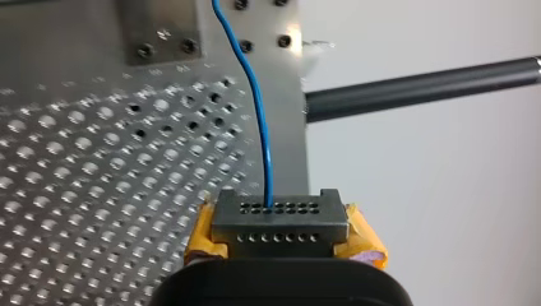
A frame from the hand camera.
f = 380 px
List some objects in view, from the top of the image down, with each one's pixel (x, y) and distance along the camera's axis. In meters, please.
metal bracket plate: [153, 31], 0.271 m
black metal rod: [401, 92], 0.364 m
metal bracket plate: [304, 226], 0.115 m

